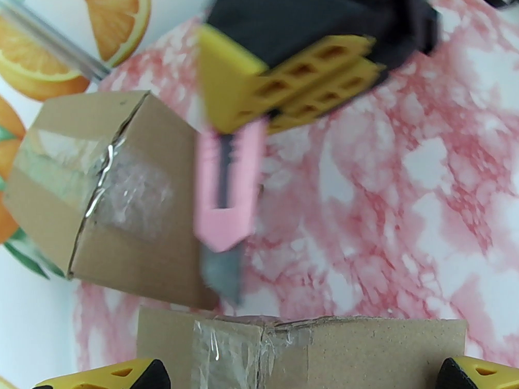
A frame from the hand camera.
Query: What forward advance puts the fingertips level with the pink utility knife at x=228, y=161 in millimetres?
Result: 65 mm
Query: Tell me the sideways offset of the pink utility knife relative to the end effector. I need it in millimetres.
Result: Left by 20 mm
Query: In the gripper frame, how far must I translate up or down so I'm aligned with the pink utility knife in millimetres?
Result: Up by 39 mm
